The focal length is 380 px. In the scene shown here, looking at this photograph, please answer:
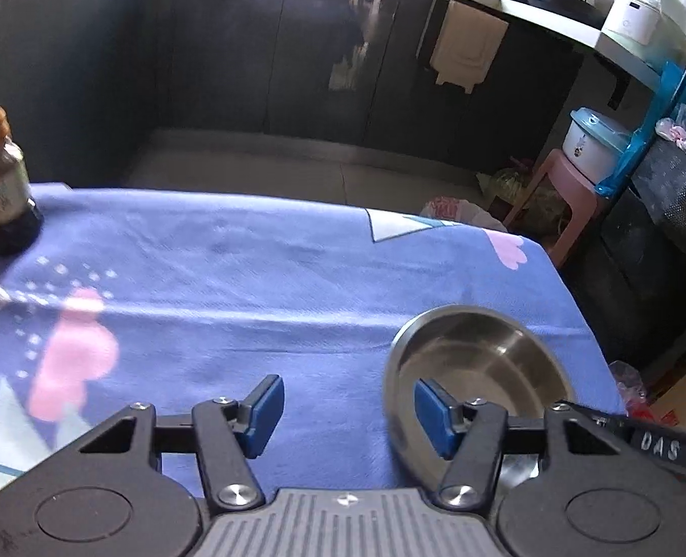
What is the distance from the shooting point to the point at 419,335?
18.4 centimetres

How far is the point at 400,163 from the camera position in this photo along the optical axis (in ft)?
4.507

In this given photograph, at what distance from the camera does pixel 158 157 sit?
3.816 feet

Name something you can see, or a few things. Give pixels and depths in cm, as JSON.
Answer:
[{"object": "blue patterned cloth", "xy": [227, 280], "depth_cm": 23.0}]

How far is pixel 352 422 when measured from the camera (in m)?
0.185

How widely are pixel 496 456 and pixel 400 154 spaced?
4.532ft

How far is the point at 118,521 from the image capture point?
47 mm

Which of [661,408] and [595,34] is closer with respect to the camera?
[595,34]

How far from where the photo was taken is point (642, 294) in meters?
0.608

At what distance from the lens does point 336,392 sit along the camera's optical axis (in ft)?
0.639

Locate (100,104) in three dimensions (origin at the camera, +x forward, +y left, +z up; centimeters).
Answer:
(69.5, 57.0, 41.6)

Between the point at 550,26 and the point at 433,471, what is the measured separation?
1.049 meters

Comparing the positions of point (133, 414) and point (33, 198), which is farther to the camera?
point (33, 198)

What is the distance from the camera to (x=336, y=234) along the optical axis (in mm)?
277

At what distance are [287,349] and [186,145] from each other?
4.088ft

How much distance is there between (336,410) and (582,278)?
0.858m

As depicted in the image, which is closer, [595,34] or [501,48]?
[595,34]

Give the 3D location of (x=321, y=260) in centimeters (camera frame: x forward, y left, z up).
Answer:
(25.7, 1.5, 1.2)
